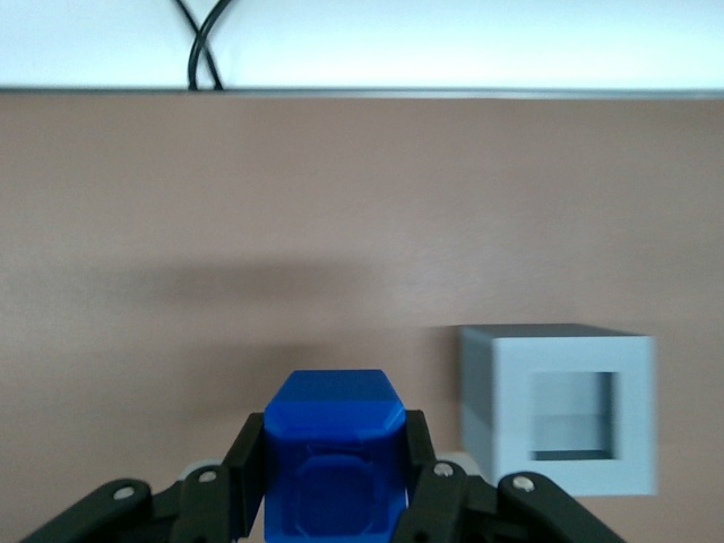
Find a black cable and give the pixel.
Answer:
(200, 44)

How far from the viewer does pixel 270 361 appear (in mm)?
314

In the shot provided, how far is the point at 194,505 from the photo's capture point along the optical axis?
0.308 ft

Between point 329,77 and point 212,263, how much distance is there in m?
0.163

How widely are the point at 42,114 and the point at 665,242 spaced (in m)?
0.471

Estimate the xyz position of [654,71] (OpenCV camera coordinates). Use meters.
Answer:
(0.221, -0.154, 0.332)

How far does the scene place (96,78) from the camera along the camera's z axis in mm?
317

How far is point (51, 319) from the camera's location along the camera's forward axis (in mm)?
309

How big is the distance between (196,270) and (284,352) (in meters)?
0.087

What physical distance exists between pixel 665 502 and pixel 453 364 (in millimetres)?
191

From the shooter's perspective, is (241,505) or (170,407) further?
(170,407)

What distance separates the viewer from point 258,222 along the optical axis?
1.040 feet

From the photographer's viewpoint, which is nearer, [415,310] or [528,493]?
[528,493]

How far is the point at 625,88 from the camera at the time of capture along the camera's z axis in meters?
0.332

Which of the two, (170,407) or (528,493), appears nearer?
(528,493)

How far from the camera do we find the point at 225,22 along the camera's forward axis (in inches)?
12.60

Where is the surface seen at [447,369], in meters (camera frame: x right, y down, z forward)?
(0.059, 0.071, 0.319)

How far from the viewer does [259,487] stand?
132mm
